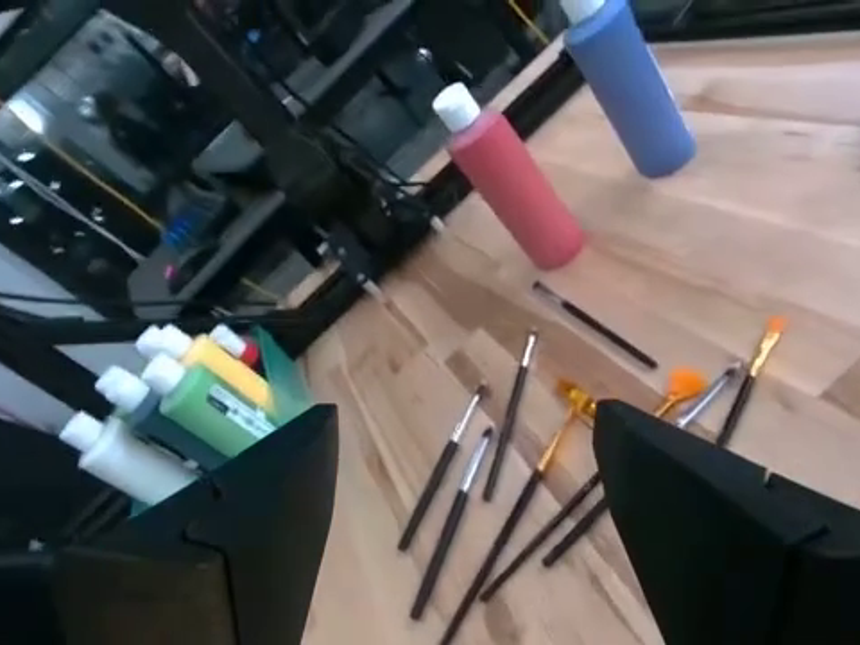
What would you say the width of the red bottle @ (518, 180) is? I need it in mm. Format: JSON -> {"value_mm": 47}
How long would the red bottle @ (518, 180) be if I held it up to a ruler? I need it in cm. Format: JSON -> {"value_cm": 17.0}
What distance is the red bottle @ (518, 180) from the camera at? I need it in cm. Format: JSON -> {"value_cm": 44.0}
